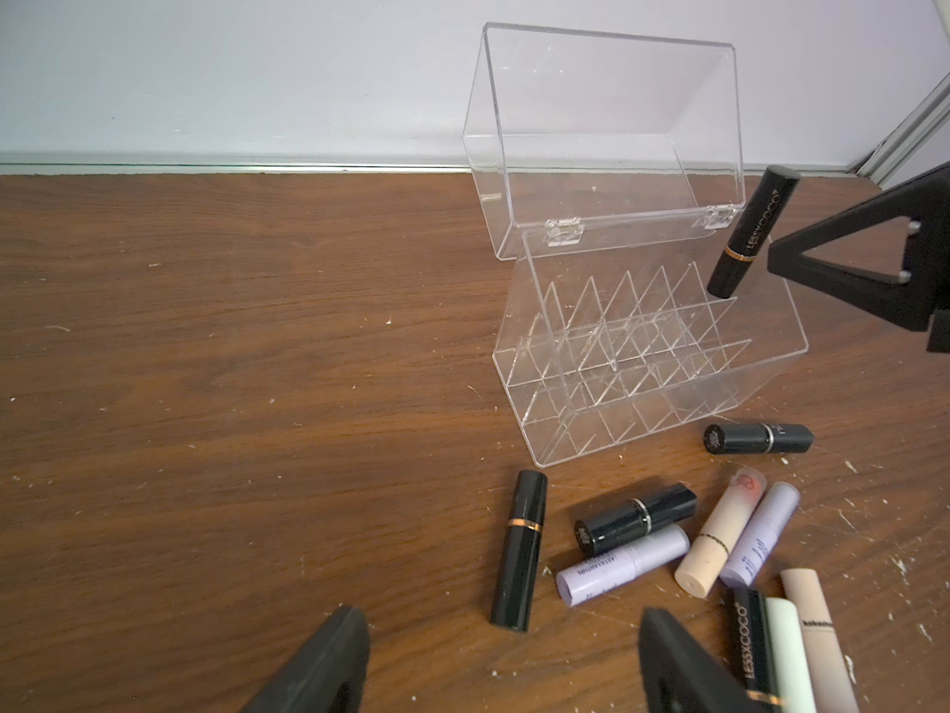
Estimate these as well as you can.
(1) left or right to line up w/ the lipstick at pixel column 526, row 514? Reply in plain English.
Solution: Horizontally, the lipstick at pixel column 526, row 514 is offset from the gripper to the right.
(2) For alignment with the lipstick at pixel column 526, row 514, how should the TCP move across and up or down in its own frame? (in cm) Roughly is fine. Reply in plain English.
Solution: Aligning the claw with the lipstick at pixel column 526, row 514 in the gripper's frame takes 2 centimeters to the right and 7 centimeters down.
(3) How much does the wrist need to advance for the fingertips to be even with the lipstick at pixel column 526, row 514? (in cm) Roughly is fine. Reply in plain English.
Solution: To be level with the lipstick at pixel column 526, row 514, the gripper must still advance 11 centimeters.
